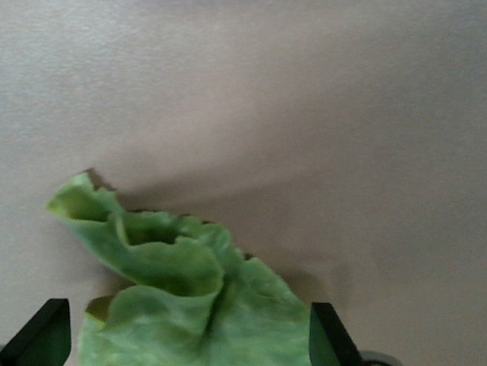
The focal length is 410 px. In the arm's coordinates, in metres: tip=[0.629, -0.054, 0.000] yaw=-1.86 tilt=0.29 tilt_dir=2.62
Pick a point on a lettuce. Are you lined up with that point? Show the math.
Lettuce: pixel (182, 322)
Going straight down, the gripper lands at: (190, 322)
Error right in the image ≈ -0.001 m
Error up in the image ≈ 0.013 m
Image right, in the arm's axes = (cos(yaw), sin(yaw)) = (cos(-1.86), sin(-1.86)) = (-0.285, -0.958)
Image up, in the arm's axes = (-sin(yaw), cos(yaw)) = (0.958, -0.285)
Move = error right × image right + error up × image up = -0.001 × (-0.285, -0.958) + 0.013 × (0.958, -0.285) = (0.013, -0.003) m
New position = tip + move = (0.629, -0.054) + (0.013, -0.003) = (0.642, -0.057) m
Distance to move = √(0.013² + (-0.003)²) = 0.013 m
Lined up (within 0.02 m)? 0.013 < 0.02, so yes
